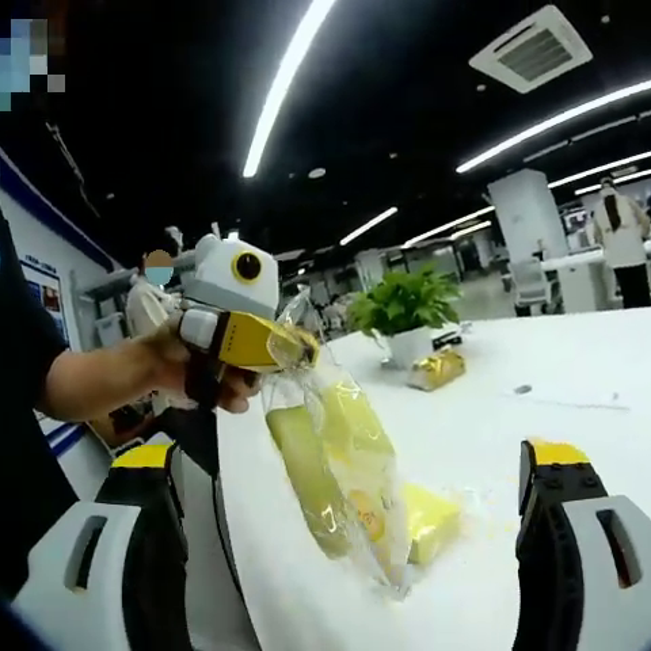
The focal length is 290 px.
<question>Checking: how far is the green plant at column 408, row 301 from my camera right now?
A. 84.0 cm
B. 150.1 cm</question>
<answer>A. 84.0 cm</answer>
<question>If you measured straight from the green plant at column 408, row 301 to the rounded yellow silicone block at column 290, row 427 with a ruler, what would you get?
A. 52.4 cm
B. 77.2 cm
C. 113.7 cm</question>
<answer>B. 77.2 cm</answer>
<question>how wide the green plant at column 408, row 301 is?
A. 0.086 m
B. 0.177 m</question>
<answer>B. 0.177 m</answer>
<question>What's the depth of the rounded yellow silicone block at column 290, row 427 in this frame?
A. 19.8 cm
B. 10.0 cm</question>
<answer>B. 10.0 cm</answer>
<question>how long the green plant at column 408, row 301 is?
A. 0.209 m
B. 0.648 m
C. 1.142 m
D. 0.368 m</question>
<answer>D. 0.368 m</answer>
